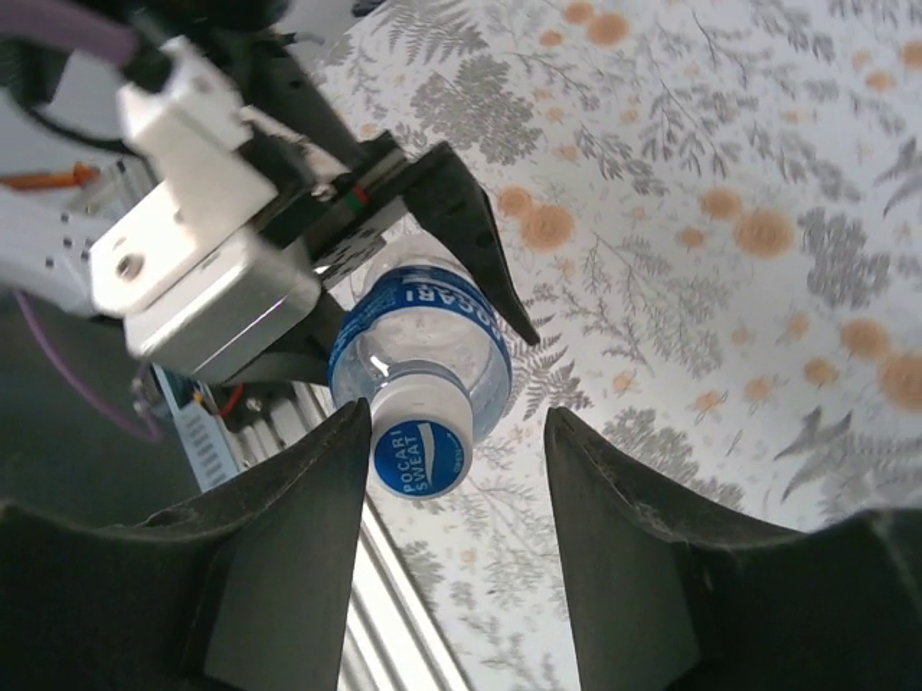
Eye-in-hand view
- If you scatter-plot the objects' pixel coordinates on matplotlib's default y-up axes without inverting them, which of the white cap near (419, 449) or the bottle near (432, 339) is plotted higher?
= the white cap
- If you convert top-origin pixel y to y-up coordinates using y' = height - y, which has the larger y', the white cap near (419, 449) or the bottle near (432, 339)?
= the bottle
